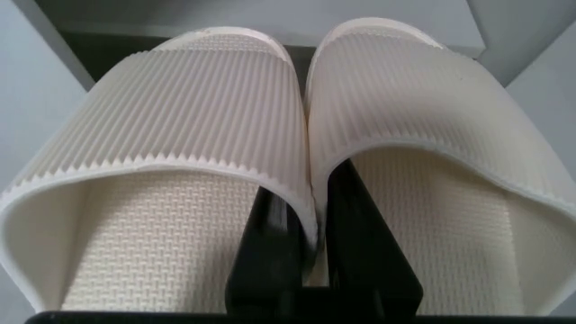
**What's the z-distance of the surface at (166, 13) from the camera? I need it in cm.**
Depth: 23.5 cm.

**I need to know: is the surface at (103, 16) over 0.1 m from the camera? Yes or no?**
Yes

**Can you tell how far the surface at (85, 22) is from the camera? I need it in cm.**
I'd say 23.7 cm.

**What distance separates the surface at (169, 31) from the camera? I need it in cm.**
It's 22.9 cm away.

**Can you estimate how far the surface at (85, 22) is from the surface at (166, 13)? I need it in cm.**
Around 6.7 cm, point to point.

